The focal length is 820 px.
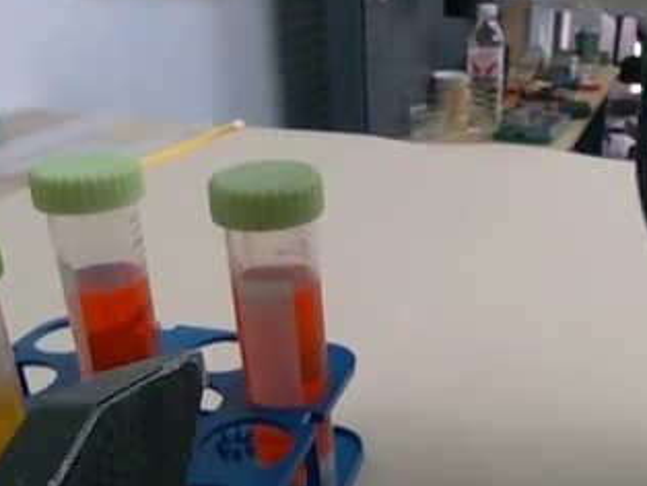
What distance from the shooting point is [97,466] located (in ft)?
0.239

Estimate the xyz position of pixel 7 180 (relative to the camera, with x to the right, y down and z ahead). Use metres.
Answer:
(-0.256, -0.050, 0.701)

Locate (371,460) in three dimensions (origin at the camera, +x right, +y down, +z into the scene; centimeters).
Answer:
(1.8, 8.3, 30.4)

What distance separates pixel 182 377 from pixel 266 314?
0.155m

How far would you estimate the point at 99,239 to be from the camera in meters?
0.263

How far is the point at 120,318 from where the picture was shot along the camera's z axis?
27.6 centimetres

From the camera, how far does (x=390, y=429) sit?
1.056ft

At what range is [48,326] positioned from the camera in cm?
32.8

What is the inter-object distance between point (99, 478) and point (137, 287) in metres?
0.207

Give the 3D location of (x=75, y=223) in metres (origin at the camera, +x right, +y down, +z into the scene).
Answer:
(-0.075, -0.006, 0.260)

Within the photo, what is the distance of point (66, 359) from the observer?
0.301 m

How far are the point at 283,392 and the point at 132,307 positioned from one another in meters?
0.059

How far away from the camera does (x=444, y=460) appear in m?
0.301

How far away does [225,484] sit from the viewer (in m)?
0.226

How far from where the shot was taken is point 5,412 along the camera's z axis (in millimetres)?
222
